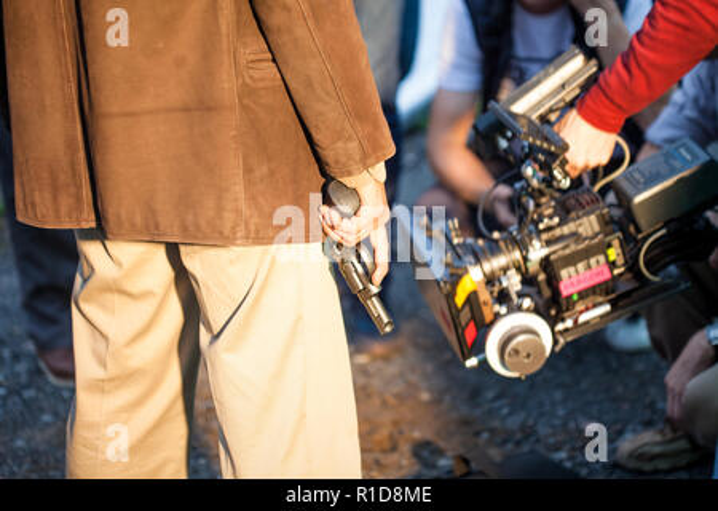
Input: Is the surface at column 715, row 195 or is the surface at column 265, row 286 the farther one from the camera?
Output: the surface at column 715, row 195
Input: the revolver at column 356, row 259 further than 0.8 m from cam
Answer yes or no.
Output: yes
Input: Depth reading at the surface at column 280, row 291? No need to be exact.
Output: approx. 1.6 m
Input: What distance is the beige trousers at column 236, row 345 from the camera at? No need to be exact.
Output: approx. 1.7 m
